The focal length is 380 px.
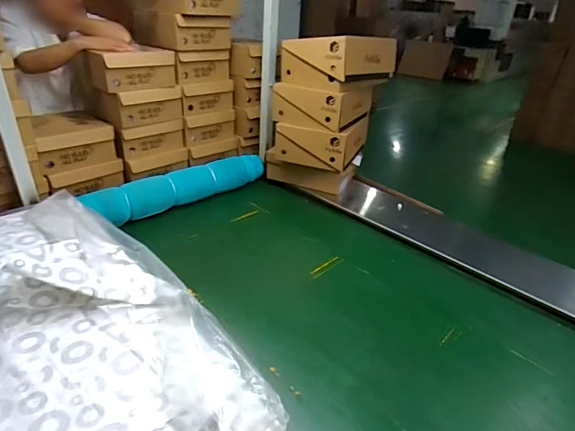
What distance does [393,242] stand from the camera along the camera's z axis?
1.249 metres

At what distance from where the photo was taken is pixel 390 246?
4.085 feet

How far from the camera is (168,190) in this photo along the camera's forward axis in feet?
4.342

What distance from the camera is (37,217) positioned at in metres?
0.979

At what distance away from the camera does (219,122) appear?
1.578 m

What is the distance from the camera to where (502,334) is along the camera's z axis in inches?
36.60

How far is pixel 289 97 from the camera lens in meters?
1.358

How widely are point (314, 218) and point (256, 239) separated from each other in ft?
0.733

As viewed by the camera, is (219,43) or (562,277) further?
(219,43)

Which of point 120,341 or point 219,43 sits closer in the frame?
point 120,341

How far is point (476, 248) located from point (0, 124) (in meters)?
1.589

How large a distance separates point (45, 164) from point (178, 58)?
1.891 ft

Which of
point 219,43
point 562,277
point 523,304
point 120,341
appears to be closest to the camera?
point 120,341

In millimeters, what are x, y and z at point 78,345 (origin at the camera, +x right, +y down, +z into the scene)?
(-347, 217, 633)

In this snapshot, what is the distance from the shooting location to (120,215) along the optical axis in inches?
46.81

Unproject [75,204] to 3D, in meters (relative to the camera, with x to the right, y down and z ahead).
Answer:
(-0.576, -0.030, 1.032)

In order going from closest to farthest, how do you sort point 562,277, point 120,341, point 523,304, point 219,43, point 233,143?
point 120,341
point 523,304
point 562,277
point 219,43
point 233,143

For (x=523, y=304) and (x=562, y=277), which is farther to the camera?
(x=562, y=277)

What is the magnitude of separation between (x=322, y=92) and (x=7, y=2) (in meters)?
1.173

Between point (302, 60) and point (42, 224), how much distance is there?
95.1 cm

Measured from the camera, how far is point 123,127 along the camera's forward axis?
1.281 m

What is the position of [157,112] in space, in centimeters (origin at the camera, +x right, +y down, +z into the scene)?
(-46.4, -36.8, 135.6)

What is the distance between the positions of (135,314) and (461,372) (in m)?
0.691
